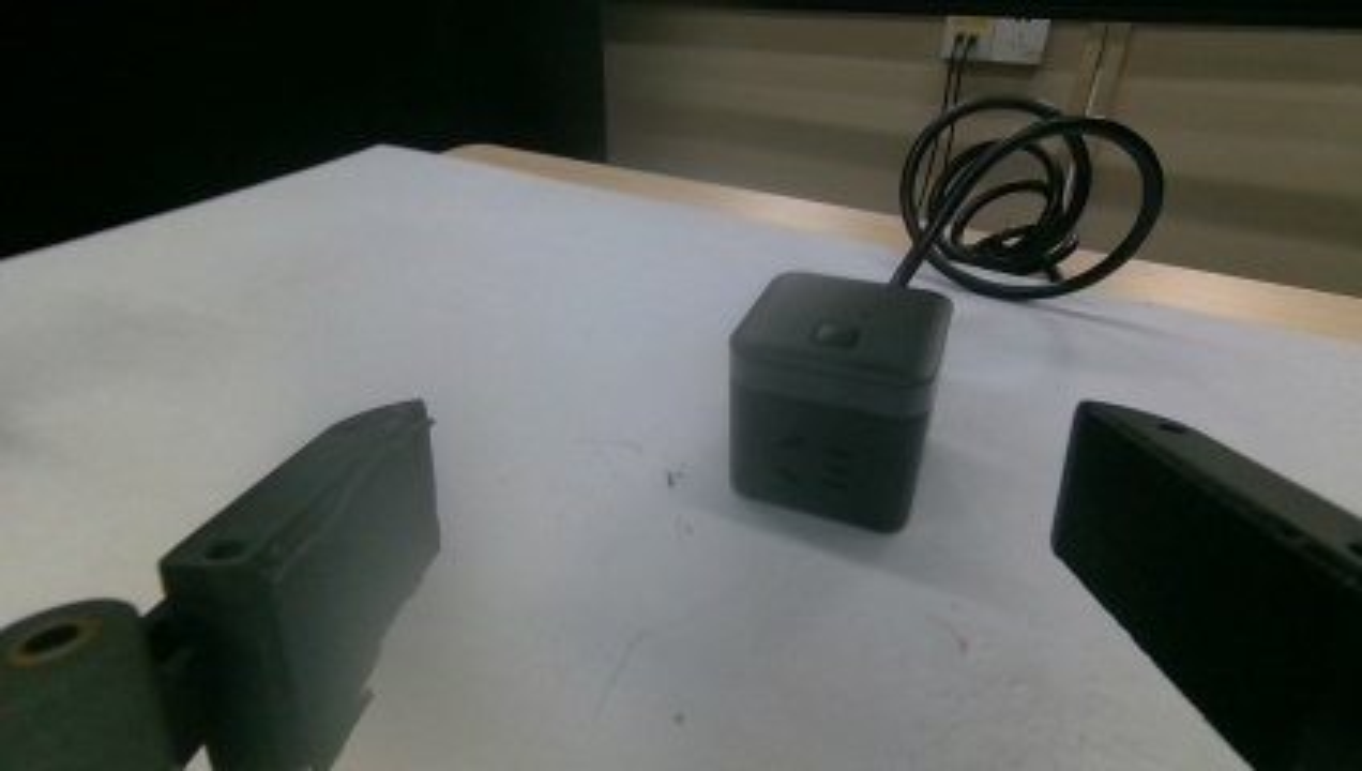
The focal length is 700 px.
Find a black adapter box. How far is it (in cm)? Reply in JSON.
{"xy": [840, 338], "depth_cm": 20.3}
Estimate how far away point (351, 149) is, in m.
0.947
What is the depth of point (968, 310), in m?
0.335
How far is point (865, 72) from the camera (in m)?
1.408
